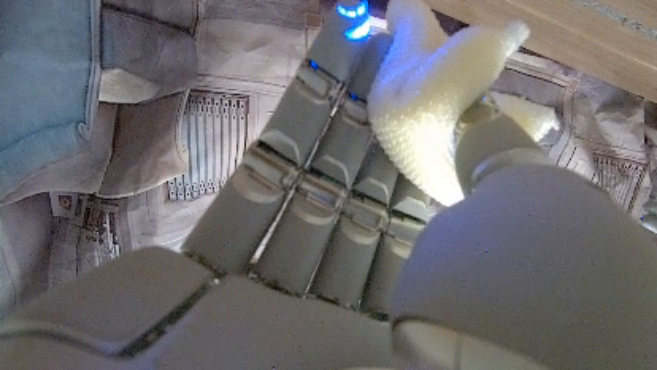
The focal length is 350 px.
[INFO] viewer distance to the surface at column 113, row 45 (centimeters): 65.3
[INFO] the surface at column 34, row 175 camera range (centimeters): 68.0
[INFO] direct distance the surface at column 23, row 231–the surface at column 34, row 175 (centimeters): 10.9
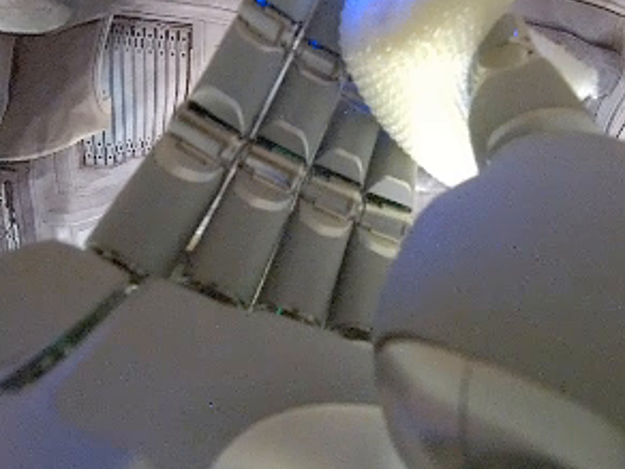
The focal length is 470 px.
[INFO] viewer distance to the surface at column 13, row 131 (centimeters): 64.4
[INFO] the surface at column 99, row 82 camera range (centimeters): 59.6
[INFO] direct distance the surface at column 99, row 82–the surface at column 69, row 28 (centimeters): 7.9
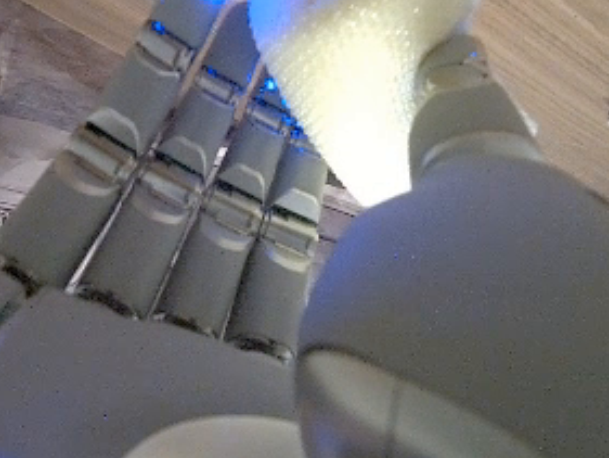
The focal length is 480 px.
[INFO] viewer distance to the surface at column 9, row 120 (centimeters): 54.1
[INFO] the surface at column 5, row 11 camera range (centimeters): 55.0
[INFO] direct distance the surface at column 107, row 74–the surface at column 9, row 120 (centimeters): 13.7
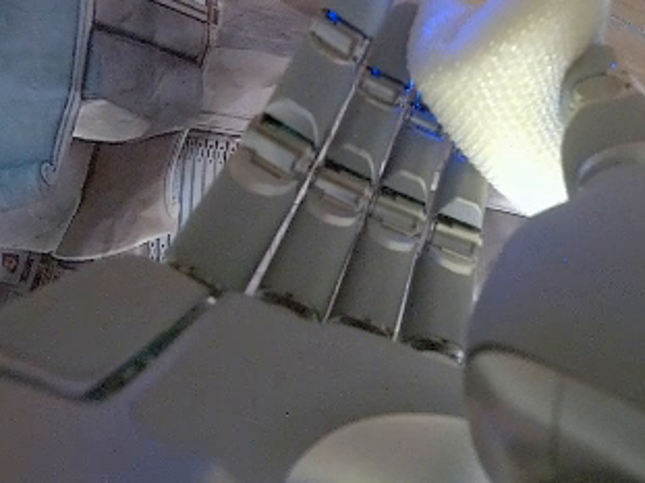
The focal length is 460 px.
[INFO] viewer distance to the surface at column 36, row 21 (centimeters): 63.0
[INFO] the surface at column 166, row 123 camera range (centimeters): 66.2
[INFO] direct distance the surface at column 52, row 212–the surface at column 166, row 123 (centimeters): 21.7
